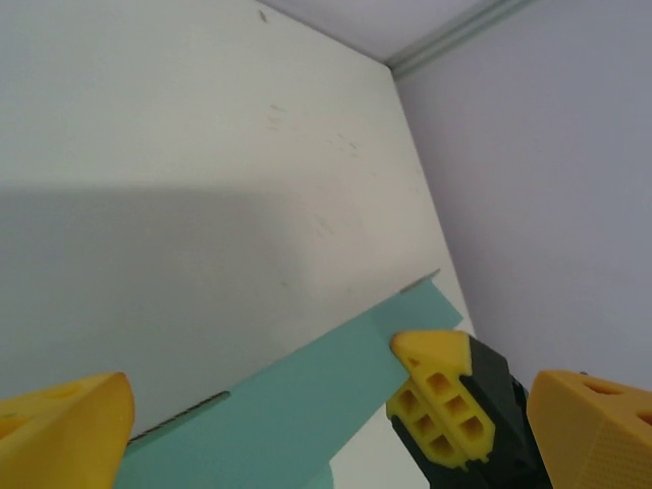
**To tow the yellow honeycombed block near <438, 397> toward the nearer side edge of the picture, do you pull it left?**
No

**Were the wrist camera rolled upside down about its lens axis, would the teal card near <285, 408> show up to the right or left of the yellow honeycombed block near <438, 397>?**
Right

